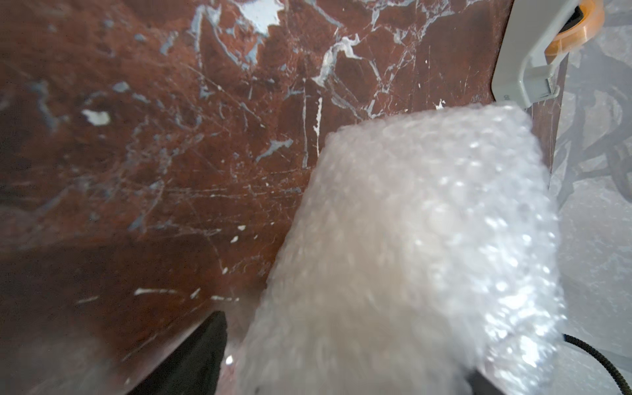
Input: Check whether the distance from the camera to point [326, 33] exceeds 9 centimetres. Yes or no?
Output: Yes.
Input: Depth reading at point [93, 259] in centimeters? Digits only.
Output: 8.0
Input: Does point [437, 102] lie beyond 10 centimetres of the camera? Yes or no?
Output: Yes.
Input: what depth is point [504, 35] at
Answer in centimeters. Digits only.
Output: 23.5
Input: Measure the straight-line distance from point [144, 84] to point [326, 33]. Answer in centimeters. Digits only.
Output: 9.1
